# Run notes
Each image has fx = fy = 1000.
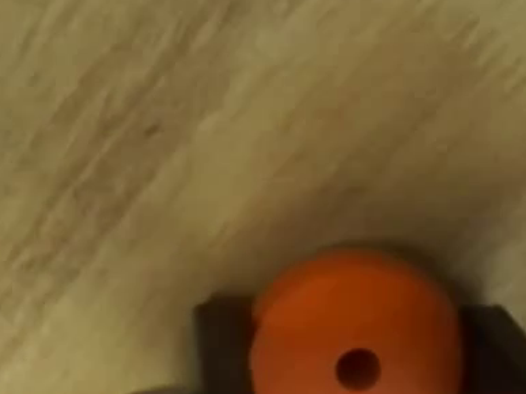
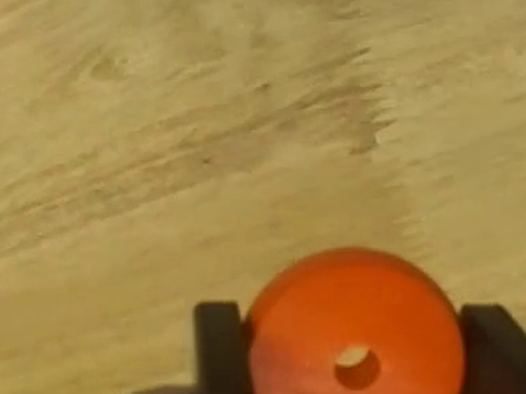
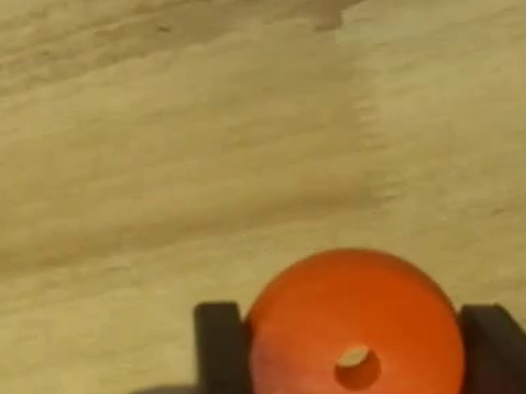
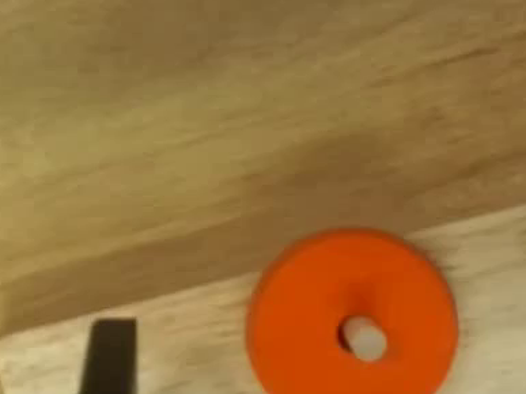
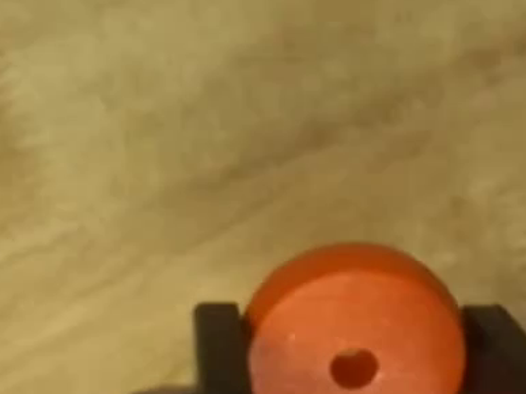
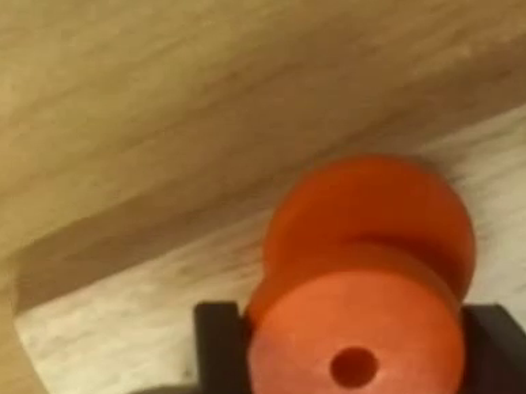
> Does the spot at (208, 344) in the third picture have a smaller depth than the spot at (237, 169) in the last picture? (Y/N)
Y
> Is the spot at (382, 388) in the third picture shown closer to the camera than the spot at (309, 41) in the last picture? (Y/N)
Y
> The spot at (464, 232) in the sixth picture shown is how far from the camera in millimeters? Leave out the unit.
173
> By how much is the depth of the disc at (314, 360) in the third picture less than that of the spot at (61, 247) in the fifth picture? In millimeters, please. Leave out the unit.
34
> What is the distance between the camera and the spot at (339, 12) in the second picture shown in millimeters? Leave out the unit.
256
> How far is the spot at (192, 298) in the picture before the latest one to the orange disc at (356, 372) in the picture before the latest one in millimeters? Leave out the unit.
44
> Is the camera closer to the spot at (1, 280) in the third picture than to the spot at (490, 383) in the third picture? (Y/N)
N
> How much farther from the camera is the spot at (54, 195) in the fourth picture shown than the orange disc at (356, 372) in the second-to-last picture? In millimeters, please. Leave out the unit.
30
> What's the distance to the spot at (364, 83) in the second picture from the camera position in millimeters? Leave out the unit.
257
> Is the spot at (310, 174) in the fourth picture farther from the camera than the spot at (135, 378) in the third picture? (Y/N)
N
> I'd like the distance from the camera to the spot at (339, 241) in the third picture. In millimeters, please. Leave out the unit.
249
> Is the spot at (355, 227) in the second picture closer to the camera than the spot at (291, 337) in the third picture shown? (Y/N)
N
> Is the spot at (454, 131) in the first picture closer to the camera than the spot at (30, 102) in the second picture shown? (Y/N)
Y
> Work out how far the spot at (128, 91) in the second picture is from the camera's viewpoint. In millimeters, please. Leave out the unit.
261
